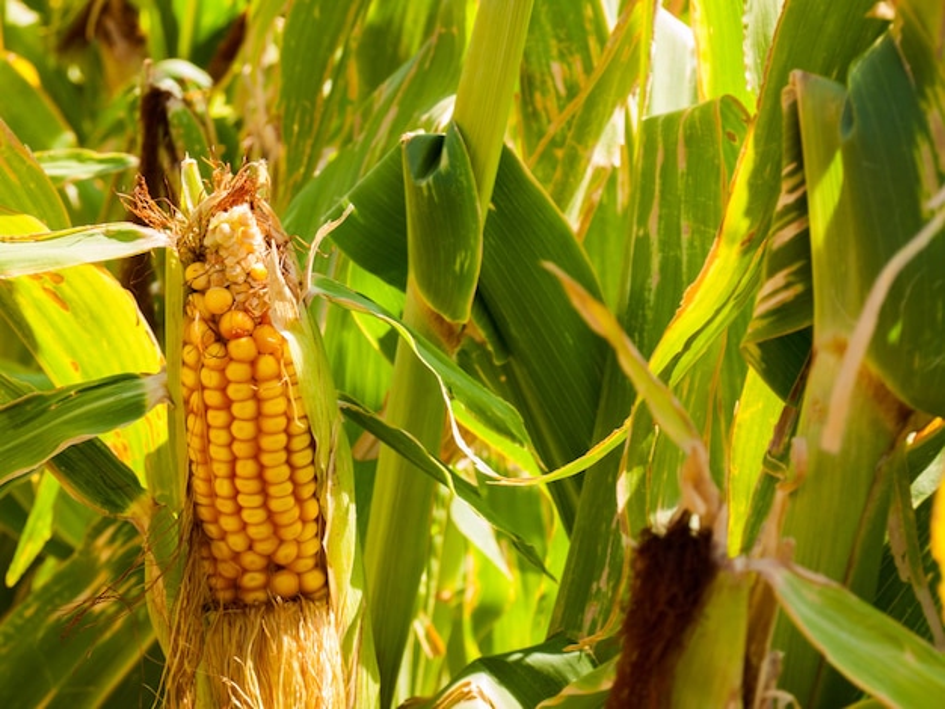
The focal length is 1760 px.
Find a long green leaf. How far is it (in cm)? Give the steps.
Location: (437, 365)
Endpoints: (316, 275), (527, 438)
Span in pixels = √((527 - 316)² + (438 - 275)²) = 267 px
Actual span ≈ 10.9 cm
Depth = focal length × actual span / span in pixels = 1760 × 10.9 / 267 = 71.9 cm
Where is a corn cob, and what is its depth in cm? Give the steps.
Location: (248, 427)
Endpoints: (221, 213), (266, 599)
Span in pixels = √((266 - 221)² + (599 - 213)²) = 389 px
Actual span ≈ 14.7 cm
Depth = focal length × actual span / span in pixels = 1760 × 14.7 / 389 = 66.5 cm
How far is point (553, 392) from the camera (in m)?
0.835
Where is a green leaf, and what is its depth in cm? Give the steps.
Location: (648, 316)
Endpoints: (575, 632), (707, 103)
Span in pixels = √((707 - 575)² + (632 - 103)²) = 545 px
Actual span ≈ 25.1 cm
Depth = focal length × actual span / span in pixels = 1760 × 25.1 / 545 = 81.1 cm
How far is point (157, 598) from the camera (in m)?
0.738
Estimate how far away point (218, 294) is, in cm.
65.3
